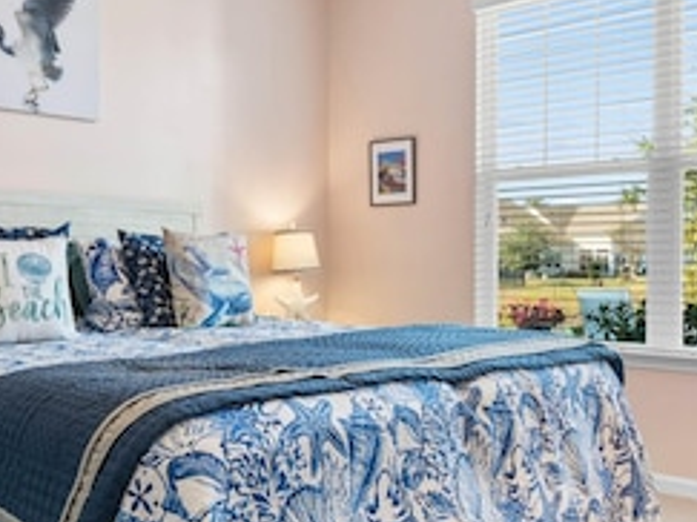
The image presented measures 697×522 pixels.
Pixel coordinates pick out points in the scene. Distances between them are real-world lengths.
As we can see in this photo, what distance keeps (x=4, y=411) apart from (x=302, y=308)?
289 centimetres

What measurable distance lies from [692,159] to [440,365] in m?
2.19

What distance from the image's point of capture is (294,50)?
4.60 metres

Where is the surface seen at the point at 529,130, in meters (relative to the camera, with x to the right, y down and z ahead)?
(0.86, -0.65, 4.13)

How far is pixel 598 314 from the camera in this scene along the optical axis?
3.95 meters

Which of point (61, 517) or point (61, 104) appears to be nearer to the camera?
point (61, 517)

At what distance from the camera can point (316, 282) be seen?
474 cm

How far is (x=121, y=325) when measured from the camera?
9.75 feet

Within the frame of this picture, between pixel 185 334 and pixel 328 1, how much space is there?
8.77 ft

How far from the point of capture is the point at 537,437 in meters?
2.13

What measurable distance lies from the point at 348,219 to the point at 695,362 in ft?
6.37

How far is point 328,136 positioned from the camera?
15.8 ft

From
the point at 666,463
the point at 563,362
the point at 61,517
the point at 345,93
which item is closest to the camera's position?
the point at 61,517

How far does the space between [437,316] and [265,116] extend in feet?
4.70

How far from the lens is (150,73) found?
12.6ft

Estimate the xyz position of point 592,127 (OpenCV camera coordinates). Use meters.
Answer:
(1.11, -0.63, 3.95)

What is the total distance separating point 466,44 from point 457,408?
9.17ft

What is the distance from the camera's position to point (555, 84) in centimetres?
403

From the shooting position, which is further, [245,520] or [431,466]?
[431,466]

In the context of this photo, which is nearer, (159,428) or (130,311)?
(159,428)

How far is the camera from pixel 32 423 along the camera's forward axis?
4.74 feet

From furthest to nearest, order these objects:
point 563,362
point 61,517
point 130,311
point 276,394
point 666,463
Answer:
point 666,463, point 130,311, point 563,362, point 276,394, point 61,517

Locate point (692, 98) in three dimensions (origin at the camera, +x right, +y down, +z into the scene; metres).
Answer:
(1.45, -0.70, 3.68)
